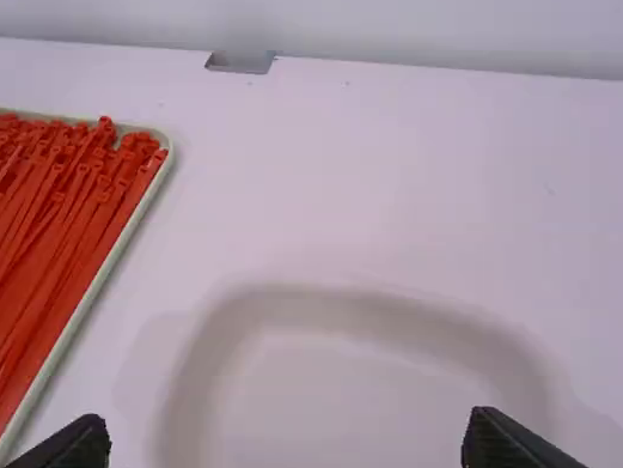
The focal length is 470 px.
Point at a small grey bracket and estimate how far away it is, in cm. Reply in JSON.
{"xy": [242, 61], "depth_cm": 46.3}
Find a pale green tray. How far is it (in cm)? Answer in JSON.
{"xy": [93, 290], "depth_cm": 30.6}
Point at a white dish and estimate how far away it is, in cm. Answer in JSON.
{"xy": [367, 393], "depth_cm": 26.0}
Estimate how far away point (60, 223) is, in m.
0.34
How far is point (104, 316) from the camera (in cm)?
30.6
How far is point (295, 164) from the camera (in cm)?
36.9
